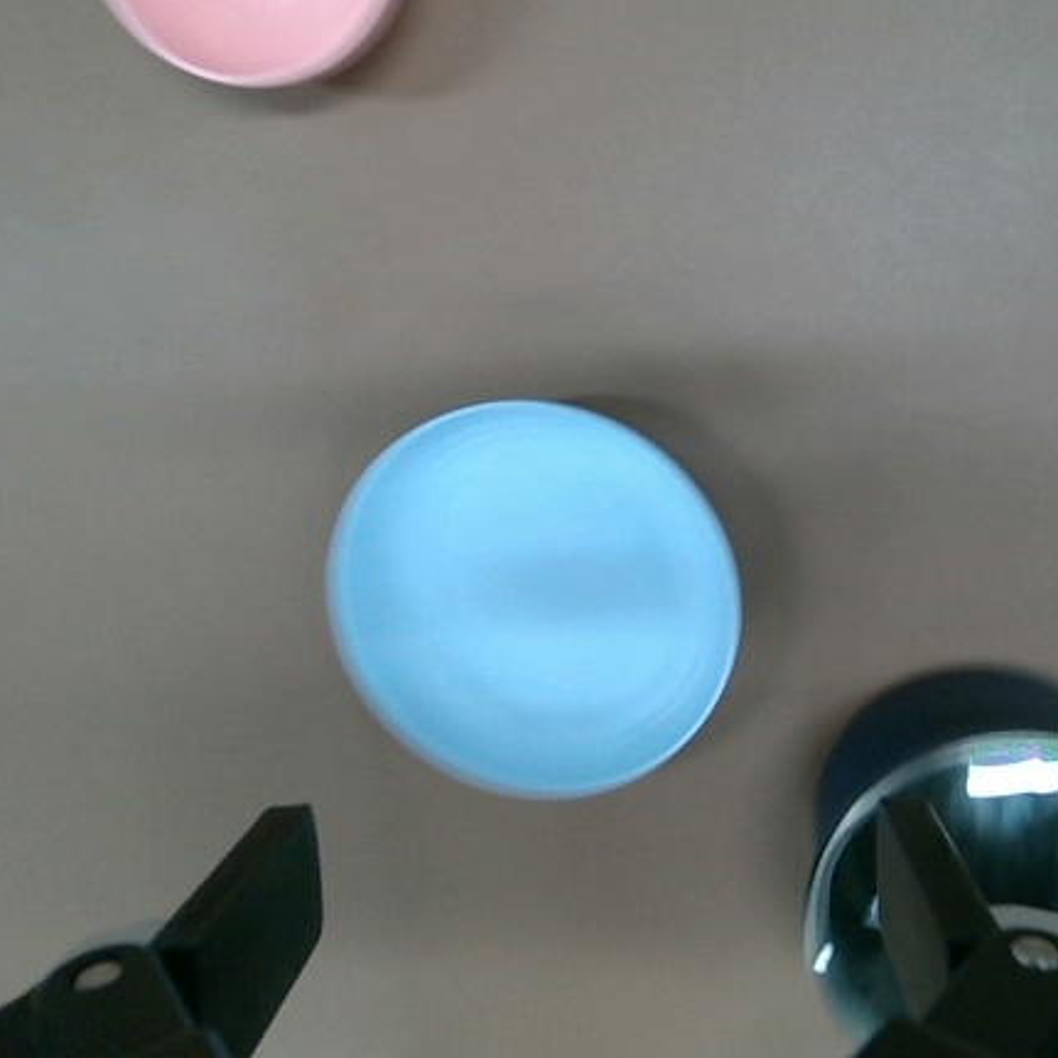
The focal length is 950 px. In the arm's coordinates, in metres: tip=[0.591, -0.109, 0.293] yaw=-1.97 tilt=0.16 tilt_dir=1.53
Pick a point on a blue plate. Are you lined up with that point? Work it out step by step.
Blue plate: pixel (538, 597)
Going straight down, the gripper lands at: (729, 489)
Offset right in the picture ≈ -0.096 m
Offset up in the picture ≈ -0.057 m
Picture right, in the arm's axes = (cos(yaw), sin(yaw)) = (cos(-1.97), sin(-1.97)) = (-0.389, -0.921)
Picture up, in the arm's axes = (-sin(yaw), cos(yaw)) = (0.921, -0.389)
Move = offset right * picture right + offset up * picture up = -0.096 * (-0.389, -0.921) + (-0.057) * (0.921, -0.389) = (-0.015, 0.111) m
Target = tip + move = (0.591, -0.109) + (-0.015, 0.111) = (0.576, 0.002) m
Length of the move = sqrt((-0.015)^2 + 0.111^2) = 0.112 m
Lined up (within 0.02 m)? 0.112 >= 0.02, so no
